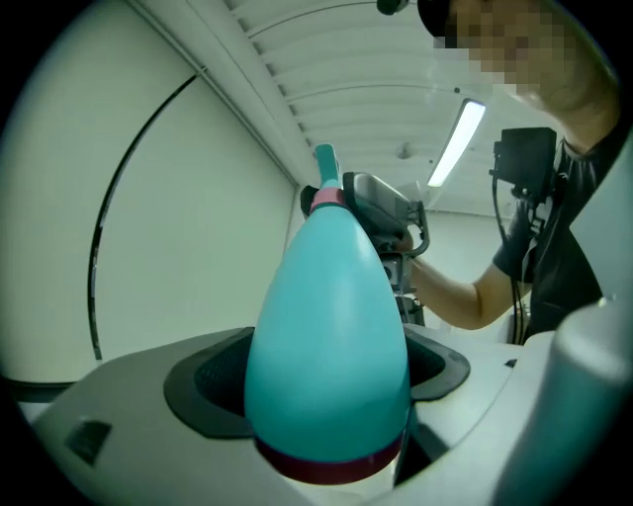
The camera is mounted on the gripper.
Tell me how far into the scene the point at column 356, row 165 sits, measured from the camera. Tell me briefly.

From the viewpoint of this photo, the point at column 356, row 165 is 2.049 m away.

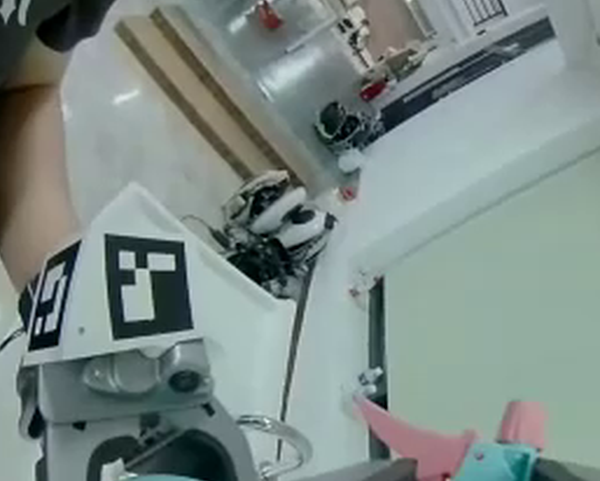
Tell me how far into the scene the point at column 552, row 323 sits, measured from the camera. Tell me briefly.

From the viewpoint of this photo, the point at column 552, row 323 is 1.133 m away.

